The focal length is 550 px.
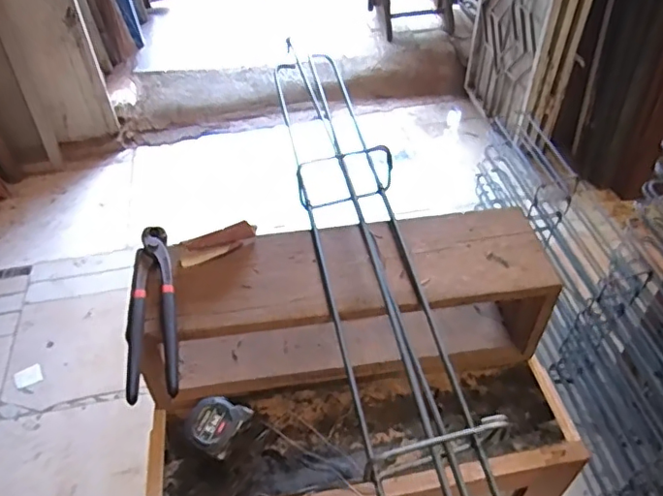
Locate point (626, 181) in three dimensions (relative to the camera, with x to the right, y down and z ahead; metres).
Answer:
(1.205, -0.271, 2.259)

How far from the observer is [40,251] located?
2.282 metres

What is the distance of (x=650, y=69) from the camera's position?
2054 mm

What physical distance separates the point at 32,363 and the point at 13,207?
874 millimetres

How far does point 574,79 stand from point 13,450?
2.434 metres

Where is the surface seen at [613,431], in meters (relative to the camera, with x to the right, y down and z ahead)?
(0.792, 0.517, 1.557)

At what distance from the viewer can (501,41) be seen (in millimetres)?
2544

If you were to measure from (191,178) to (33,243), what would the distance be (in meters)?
0.700

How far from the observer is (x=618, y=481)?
1.456 metres

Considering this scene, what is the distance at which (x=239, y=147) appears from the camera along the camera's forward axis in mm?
2605

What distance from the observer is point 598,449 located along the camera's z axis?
1.566 m

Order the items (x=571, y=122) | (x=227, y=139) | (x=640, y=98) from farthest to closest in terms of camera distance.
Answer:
(x=227, y=139) → (x=571, y=122) → (x=640, y=98)

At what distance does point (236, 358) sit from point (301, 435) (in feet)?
0.416

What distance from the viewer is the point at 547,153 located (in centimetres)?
251.5

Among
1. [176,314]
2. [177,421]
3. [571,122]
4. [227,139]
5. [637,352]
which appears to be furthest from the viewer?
[227,139]

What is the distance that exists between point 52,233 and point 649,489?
2268 millimetres

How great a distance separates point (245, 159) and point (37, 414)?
4.459ft

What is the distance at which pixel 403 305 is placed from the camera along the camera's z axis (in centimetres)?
60.1

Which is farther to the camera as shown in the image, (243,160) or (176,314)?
(243,160)

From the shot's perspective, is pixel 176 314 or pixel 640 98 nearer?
pixel 176 314

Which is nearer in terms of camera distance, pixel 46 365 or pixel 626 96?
pixel 46 365

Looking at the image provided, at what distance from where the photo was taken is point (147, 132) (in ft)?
9.106

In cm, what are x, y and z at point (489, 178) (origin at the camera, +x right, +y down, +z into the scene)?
(57.6, -25.3, 202.3)
